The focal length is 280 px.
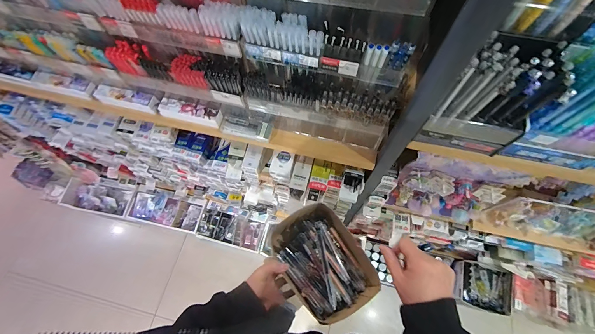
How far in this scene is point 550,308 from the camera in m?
1.214

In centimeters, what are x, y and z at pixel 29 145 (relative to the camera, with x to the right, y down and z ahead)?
(-104.6, -8.4, 109.8)

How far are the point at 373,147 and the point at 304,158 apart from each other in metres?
0.206

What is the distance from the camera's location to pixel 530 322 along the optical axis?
1.264 meters

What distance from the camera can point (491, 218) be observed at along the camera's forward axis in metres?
0.771

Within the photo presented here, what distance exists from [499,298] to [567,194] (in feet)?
2.469

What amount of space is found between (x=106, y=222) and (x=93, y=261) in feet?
1.036

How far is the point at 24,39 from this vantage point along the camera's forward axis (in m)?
0.603

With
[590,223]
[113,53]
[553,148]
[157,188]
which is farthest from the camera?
[157,188]

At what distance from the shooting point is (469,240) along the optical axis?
0.901 m

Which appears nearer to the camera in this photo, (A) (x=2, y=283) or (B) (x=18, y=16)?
(B) (x=18, y=16)

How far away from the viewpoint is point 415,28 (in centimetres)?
44.3

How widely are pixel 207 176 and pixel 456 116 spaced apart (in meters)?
0.845

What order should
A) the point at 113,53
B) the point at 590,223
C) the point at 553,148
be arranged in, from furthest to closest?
the point at 590,223 > the point at 113,53 > the point at 553,148

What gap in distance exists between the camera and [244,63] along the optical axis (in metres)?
0.544

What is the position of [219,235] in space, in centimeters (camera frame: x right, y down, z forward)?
(-37.9, 33.5, 137.3)

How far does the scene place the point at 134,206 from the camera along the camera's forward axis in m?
1.412

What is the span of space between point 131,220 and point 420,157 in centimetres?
140.5

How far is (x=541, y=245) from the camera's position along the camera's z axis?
836mm

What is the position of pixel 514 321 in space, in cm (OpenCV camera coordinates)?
(98.2, 70.1, 127.0)

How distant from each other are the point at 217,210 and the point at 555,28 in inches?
52.42

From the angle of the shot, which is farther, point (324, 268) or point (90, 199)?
point (90, 199)
